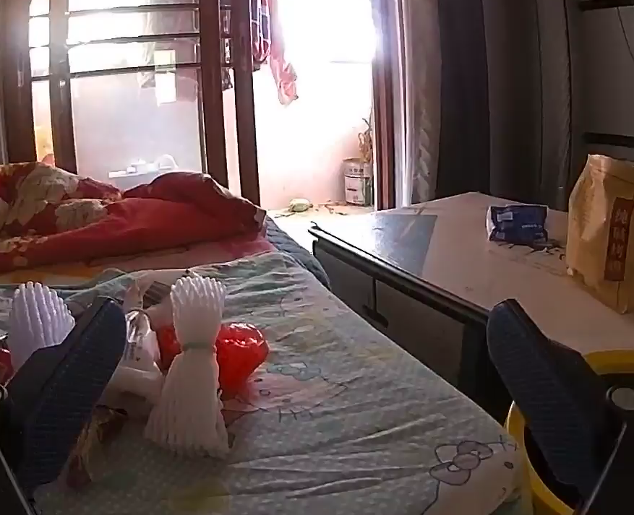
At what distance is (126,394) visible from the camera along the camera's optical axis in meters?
0.279

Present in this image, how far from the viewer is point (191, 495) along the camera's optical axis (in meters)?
0.230

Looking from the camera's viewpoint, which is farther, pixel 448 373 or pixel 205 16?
pixel 205 16

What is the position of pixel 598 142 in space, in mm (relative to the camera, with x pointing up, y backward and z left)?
(560, -2011, -1549)

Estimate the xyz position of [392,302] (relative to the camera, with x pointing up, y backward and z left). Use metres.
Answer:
(-0.103, -0.985, -0.167)

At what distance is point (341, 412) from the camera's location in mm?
306

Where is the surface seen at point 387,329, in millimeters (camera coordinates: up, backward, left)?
(-171, -1032, -165)

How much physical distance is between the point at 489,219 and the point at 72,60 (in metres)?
1.603

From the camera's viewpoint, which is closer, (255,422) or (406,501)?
(406,501)

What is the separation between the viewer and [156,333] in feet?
1.141

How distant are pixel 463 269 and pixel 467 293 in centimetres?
11.7

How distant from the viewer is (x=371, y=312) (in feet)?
3.523

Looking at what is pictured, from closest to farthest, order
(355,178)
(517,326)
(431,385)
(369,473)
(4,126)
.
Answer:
(517,326)
(369,473)
(431,385)
(4,126)
(355,178)

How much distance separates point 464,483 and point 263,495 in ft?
0.385

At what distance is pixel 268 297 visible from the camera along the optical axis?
1.624 ft

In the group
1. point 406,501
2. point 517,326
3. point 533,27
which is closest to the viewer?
point 517,326

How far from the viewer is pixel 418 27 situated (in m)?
1.716

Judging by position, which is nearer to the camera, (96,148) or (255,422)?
(255,422)

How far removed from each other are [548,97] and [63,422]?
2345 millimetres

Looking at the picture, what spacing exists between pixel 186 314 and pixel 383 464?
0.168 metres

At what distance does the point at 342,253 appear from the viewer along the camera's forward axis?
3.723ft

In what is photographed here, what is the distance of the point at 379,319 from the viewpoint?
104.7cm

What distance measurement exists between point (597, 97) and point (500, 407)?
2.022 metres
